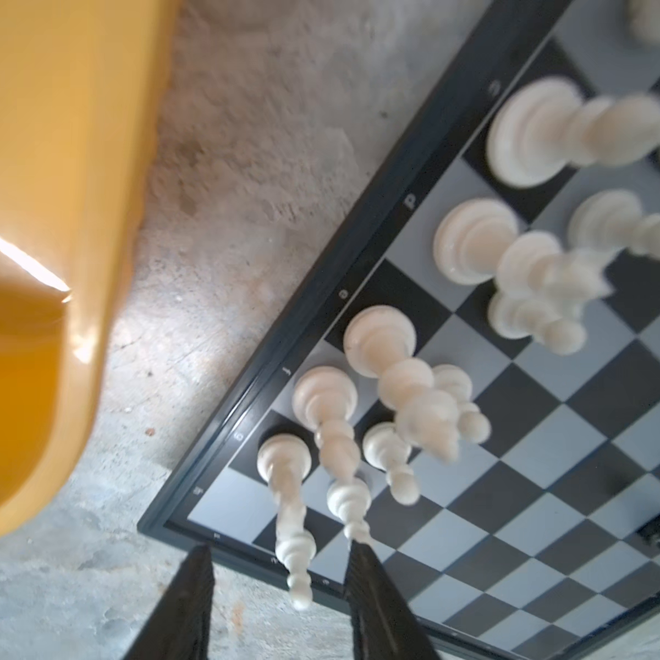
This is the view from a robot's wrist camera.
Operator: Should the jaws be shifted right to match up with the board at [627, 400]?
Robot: yes
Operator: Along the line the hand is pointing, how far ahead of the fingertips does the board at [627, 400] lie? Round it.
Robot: 4 cm
